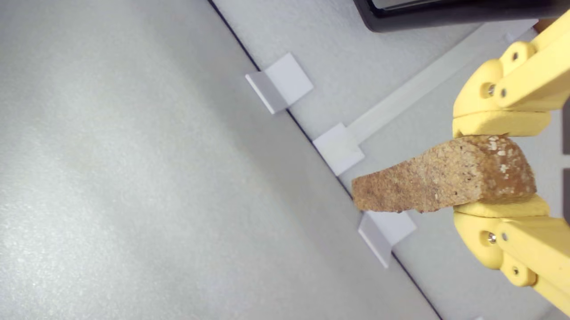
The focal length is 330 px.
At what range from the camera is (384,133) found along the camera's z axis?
1.810 feet

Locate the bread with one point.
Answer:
(445,187)

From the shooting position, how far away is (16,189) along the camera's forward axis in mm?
310

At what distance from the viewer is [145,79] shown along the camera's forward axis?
1.366ft

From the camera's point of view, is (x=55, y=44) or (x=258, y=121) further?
(x=258, y=121)

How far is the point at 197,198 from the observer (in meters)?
0.388

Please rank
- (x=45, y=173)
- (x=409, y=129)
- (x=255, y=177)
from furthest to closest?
1. (x=409, y=129)
2. (x=255, y=177)
3. (x=45, y=173)

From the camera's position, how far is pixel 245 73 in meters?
0.514

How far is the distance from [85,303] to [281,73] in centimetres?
40.9

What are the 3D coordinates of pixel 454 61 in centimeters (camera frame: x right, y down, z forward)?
(28.9, -17.2, 53.9)

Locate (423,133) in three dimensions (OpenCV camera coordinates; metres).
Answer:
(0.248, -0.058, 0.559)

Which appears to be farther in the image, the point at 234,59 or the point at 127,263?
the point at 234,59

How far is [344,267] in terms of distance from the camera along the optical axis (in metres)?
0.463

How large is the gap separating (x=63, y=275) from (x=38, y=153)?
0.124 m

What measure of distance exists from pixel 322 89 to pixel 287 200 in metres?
0.205

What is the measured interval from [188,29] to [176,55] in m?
0.059

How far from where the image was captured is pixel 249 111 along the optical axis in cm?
48.2

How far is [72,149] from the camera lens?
348 millimetres
